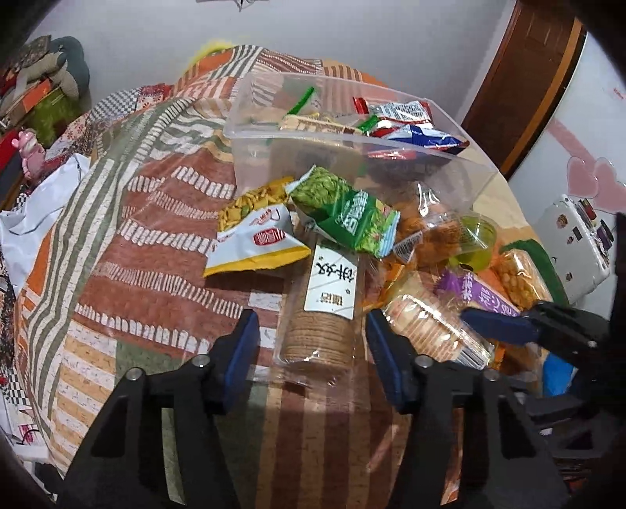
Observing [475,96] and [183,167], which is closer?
[183,167]

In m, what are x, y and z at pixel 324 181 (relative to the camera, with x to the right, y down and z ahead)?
(0.006, -0.041, 0.134)

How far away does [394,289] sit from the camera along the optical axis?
0.455 feet

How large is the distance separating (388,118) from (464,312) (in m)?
0.224

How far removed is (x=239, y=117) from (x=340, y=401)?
208mm

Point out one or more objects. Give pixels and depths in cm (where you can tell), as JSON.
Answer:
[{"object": "pink toy", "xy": [29, 153]}, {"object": "yellow-white chip bag", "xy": [258, 239], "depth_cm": 14.0}, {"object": "tall round-cracker pack", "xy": [319, 333], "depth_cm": 11.0}, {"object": "green bean bag", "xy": [344, 212], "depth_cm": 13.0}, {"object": "clear plastic bin", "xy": [250, 157]}]

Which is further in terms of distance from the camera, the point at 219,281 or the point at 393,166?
the point at 393,166

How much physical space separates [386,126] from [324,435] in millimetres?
283

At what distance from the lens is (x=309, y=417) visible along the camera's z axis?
10.3 cm

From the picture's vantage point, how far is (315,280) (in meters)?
0.125

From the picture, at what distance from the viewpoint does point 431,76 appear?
137.9 centimetres

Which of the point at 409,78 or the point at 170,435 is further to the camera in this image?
the point at 409,78

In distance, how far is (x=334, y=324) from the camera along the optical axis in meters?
0.114

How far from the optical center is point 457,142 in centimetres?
17.0

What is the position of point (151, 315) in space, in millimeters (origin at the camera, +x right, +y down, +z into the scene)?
(-101, 39, 122)

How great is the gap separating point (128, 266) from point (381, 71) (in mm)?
1889

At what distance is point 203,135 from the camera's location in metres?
0.226

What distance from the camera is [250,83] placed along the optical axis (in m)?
0.215
